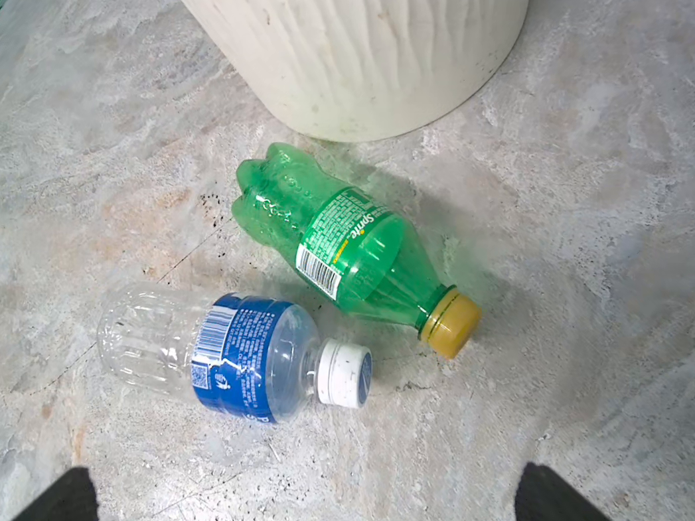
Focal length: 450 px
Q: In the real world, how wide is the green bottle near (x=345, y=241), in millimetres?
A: 54
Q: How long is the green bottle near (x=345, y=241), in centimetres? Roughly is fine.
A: 17
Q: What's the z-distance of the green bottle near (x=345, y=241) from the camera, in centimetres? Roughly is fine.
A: 23
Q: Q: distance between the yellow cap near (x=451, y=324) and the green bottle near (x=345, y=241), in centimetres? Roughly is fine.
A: 6
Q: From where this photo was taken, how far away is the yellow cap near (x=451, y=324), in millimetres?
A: 216
